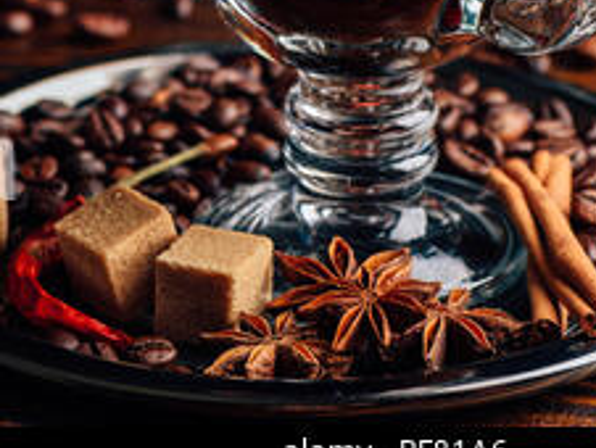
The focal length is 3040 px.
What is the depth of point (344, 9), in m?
0.568
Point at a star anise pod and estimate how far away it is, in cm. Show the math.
Location: (357, 296)
Edge pixels: (280, 296), (425, 304)
Span in the image = sqrt((425 - 280)^2 + (304 - 296)^2) = 145 px
Physical span: about 2.7 cm
Distance = focal length * physical span / span in the image = 3040 * 2.7 / 145 = 56.6 cm
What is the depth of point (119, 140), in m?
0.630
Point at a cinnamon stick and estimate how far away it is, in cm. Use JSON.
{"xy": [565, 254], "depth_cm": 57.8}
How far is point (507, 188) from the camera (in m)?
0.607
